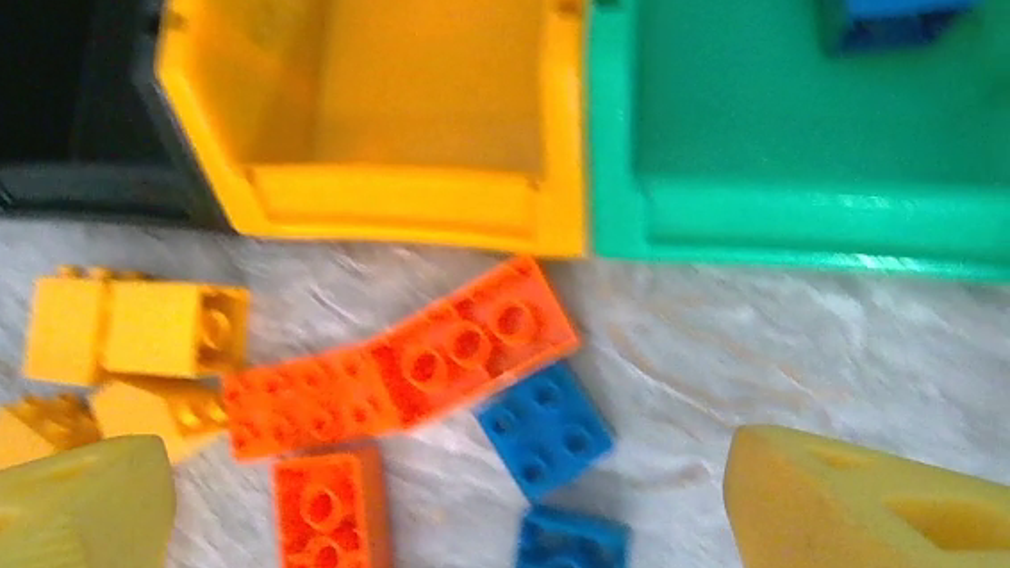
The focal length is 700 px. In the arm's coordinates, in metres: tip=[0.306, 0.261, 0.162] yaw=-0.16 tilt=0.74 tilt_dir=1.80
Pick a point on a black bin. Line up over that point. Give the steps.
Black bin: at (47, 4)
Going straight down, the gripper lands at: (586, 408)
Gap right in the picture ≈ -0.212 m
Gap up in the picture ≈ 0.165 m
Picture right, in the arm's axes = (cos(yaw), sin(yaw)) = (cos(-0.16), sin(-0.16)) = (0.987, -0.159)
Picture up, in the arm's axes = (-sin(yaw), cos(yaw)) = (0.159, 0.987)
Move = gap right × picture right + gap up × picture up = -0.212 × (0.987, -0.159) + 0.165 × (0.159, 0.987) = (-0.183, 0.197) m
Target = tip + move = (0.306, 0.261) + (-0.183, 0.197) = (0.123, 0.458) m
Length of the move = √((-0.183)² + 0.197²) = 0.269 m
Lined up before the move (within 0.02 m)? 0.269 ≥ 0.02, so no
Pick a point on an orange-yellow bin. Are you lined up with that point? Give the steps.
Orange-yellow bin: at (386, 58)
Going straight down, the gripper lands at: (586, 408)
Gap right in the picture ≈ -0.068 m
Gap up in the picture ≈ 0.129 m
Picture right, in the arm's axes = (cos(yaw), sin(yaw)) = (cos(-0.16), sin(-0.16)) = (0.987, -0.159)
Picture up, in the arm's axes = (-sin(yaw), cos(yaw)) = (0.159, 0.987)
Move = gap right × picture right + gap up × picture up = -0.068 × (0.987, -0.159) + 0.129 × (0.159, 0.987) = (-0.047, 0.138) m
Target = tip + move = (0.306, 0.261) + (-0.047, 0.138) = (0.259, 0.399) m
Length of the move = √((-0.047)² + 0.138²) = 0.146 m
Lined up (within 0.02 m)? 0.146 ≥ 0.02, so no
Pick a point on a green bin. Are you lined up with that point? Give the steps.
Green bin: at (796, 156)
Going straight down, the gripper lands at: (586, 408)
Gap right in the picture ≈ 0.068 m
Gap up in the picture ≈ 0.075 m
Picture right, in the arm's axes = (cos(yaw), sin(yaw)) = (cos(-0.16), sin(-0.16)) = (0.987, -0.159)
Picture up, in the arm's axes = (-sin(yaw), cos(yaw)) = (0.159, 0.987)
Move = gap right × picture right + gap up × picture up = 0.068 × (0.987, -0.159) + 0.075 × (0.159, 0.987) = (0.079, 0.063) m
Target = tip + move = (0.306, 0.261) + (0.079, 0.063) = (0.385, 0.324) m
Length of the move = √(0.079² + 0.063²) = 0.101 m
Lined up (within 0.02 m)? 0.101 ≥ 0.02, so no
